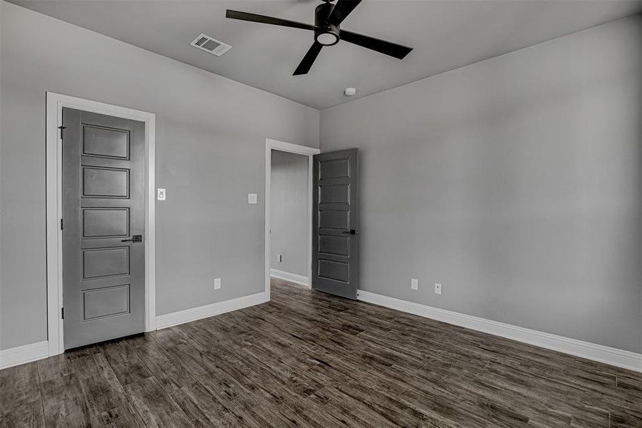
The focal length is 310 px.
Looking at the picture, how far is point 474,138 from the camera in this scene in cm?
352

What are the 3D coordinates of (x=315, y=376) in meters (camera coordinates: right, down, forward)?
(-0.04, 1.28, 2.47)

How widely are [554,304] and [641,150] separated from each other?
4.97 ft

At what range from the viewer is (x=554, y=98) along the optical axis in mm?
3020

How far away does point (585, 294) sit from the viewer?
112 inches

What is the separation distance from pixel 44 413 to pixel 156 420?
29.7 inches

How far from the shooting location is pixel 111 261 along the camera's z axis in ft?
10.1

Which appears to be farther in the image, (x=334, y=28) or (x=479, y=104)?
(x=479, y=104)

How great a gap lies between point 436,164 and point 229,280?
298cm

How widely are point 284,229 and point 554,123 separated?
4.27m

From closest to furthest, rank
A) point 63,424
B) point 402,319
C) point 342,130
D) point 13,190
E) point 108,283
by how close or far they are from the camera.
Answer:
point 63,424 → point 13,190 → point 108,283 → point 402,319 → point 342,130

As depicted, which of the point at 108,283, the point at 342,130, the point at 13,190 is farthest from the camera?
the point at 342,130

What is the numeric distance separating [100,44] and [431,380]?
4220 mm

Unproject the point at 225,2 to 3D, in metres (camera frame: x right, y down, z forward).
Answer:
(-0.77, -1.70, 2.53)

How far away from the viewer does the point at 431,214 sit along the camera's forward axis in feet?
12.7

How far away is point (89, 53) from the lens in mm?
2967

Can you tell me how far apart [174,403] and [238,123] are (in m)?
3.18

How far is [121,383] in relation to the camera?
7.72ft

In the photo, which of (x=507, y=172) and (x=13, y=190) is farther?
(x=507, y=172)

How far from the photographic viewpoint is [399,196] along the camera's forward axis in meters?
4.20

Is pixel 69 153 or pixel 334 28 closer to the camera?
pixel 334 28

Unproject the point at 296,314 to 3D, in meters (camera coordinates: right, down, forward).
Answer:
(-0.31, 1.25, 3.93)

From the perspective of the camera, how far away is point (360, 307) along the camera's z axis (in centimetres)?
426
